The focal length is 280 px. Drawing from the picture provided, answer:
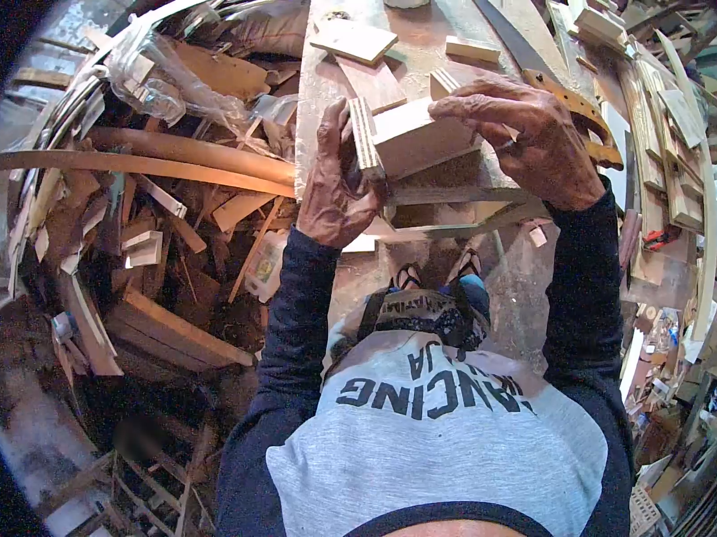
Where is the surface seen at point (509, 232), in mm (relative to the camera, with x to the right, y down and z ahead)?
(696, -172, 1135)

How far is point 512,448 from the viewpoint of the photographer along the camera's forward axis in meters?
0.15

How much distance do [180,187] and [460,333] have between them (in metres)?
1.21

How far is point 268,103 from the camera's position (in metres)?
0.95

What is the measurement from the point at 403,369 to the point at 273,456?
0.574 ft

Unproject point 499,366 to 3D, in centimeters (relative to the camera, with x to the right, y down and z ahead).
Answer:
(18.1, 12.8, 30.7)

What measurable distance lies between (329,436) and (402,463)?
6.0 centimetres

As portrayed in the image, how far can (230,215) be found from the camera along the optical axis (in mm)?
1206

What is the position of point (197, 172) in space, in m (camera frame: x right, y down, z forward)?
(-0.696, -0.411, 0.984)

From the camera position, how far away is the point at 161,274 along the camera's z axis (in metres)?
1.28

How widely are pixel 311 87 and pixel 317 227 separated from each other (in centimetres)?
21.9

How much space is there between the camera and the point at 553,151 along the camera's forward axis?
13.5 centimetres

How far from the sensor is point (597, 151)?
0.21 metres

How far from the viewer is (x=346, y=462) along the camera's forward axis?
157mm

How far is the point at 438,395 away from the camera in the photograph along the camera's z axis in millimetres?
225

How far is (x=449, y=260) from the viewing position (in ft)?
3.97
